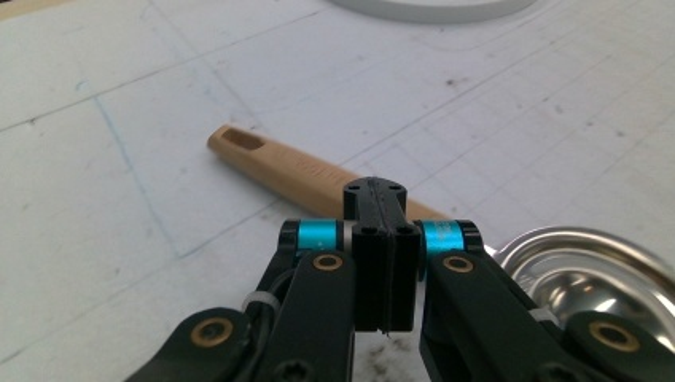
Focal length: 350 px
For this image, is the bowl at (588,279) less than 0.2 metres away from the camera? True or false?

True.

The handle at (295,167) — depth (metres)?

0.138

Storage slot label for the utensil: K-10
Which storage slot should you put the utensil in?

K-10

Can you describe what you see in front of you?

I see a pale, marked work surface with a utensil lying on it, which has a tan handle and a shiny metal bowl-shaped end. My black gripper with bright blue parts is in the foreground. Part of a round, pale object shows at the top edge.

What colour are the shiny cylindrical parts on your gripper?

Bright blue

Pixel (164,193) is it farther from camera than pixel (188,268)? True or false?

True.

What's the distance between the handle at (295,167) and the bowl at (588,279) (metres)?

0.119

